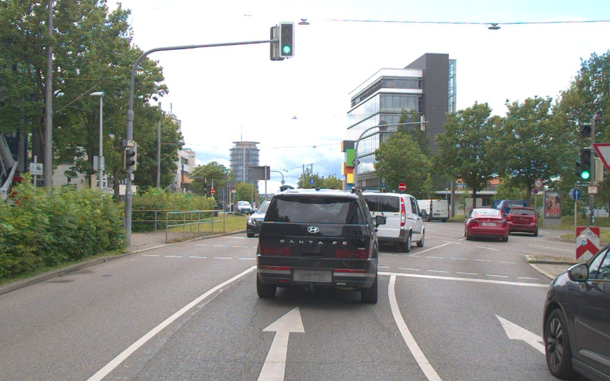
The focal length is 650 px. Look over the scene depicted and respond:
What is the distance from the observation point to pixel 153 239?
78.7 feet

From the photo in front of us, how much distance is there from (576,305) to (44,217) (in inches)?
407

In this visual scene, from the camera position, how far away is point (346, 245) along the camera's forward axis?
9038 millimetres

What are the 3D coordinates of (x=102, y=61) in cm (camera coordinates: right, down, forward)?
(-1232, -751, 3967)

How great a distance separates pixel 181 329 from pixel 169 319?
0.72 meters

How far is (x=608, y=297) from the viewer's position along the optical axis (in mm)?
5125

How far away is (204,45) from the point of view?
19565 millimetres

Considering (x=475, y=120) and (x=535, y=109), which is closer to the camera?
(x=535, y=109)

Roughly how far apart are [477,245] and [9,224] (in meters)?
19.1

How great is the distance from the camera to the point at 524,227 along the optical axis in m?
34.4

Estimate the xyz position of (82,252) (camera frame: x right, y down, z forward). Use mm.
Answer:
(-5314, 1411, 15531)

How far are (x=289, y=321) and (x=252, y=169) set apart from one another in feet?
120

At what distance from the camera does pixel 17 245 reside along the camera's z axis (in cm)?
1246

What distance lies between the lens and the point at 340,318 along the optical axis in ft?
28.8

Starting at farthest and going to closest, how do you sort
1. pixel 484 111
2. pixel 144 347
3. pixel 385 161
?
pixel 385 161 → pixel 484 111 → pixel 144 347

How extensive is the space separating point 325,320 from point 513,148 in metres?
44.0

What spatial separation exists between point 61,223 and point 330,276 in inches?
296

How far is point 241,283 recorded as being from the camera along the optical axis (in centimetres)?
1213

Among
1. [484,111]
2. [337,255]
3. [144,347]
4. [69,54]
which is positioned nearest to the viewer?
[144,347]

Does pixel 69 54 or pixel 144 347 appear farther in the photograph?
pixel 69 54

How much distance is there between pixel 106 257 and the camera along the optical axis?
16.4 metres

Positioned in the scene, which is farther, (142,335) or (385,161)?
(385,161)

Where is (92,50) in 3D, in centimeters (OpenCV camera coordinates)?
(-1170, -736, 3577)
